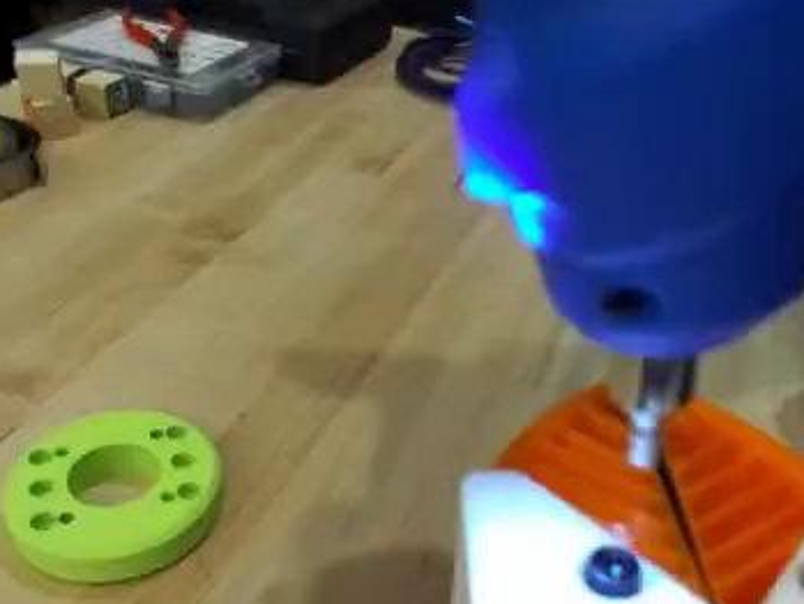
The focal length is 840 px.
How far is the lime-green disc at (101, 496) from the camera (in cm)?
33.8
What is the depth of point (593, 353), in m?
0.489
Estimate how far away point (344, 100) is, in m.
0.773
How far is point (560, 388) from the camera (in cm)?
46.1
